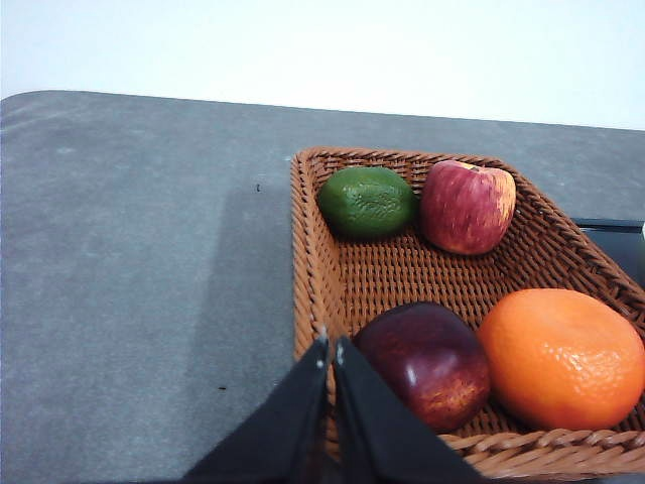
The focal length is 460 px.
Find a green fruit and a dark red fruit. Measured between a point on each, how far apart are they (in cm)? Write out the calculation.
Green fruit: pixel (368, 202), depth ≈ 34.7 cm
Dark red fruit: pixel (428, 364), depth ≈ 19.3 cm
Offset in the image plane ≈ 8.3 cm
Depth offset = 34.7 − 19.3 = 15.4 cm
Distance = √(offset in the image plane² + depth offset²) = √(8.3² + 15.4²) = 17.5 cm
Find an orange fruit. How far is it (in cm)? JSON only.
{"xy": [563, 357], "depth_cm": 20.7}
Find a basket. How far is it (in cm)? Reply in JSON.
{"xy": [313, 262], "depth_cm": 25.0}
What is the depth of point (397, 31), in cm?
64.4
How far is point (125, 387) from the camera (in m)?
0.24
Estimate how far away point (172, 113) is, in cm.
61.2
